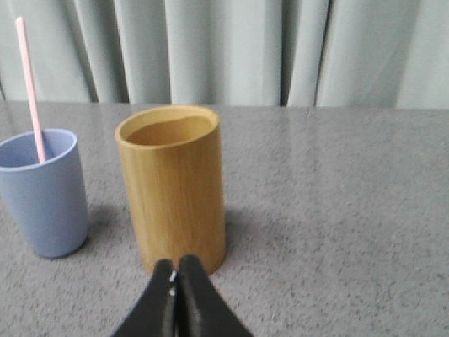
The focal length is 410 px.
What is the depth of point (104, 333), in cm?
31.7
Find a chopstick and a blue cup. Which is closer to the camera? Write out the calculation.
Chopstick: at (30, 84), depth ≈ 39.9 cm
Blue cup: at (41, 193), depth ≈ 35.2 cm
Comparison: 35.2 < 39.9
Closer: blue cup
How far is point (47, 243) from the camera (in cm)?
38.6
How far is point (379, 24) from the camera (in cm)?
58.6
